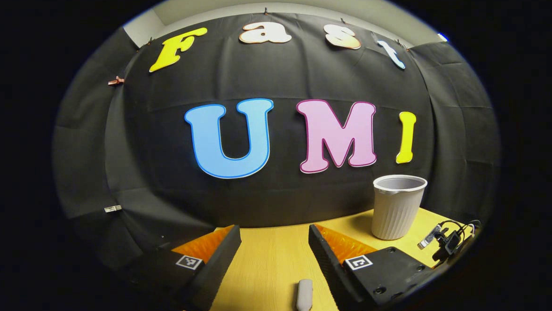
What depth would a depth sensor at the camera report for the point at (x=162, y=193)?
approximately 55.3 centimetres
What distance separates the white ribbed bin at (x=398, y=207) from the camera?
approximately 36.7 centimetres
In this picture, how far from the camera is the point at (x=253, y=195)?
approximately 61.4 centimetres
What is the distance between the camera and the point at (x=309, y=81)?
approximately 54.7 centimetres
Check: the point at (x=150, y=178) nearer than 95 centimetres to camera?
yes
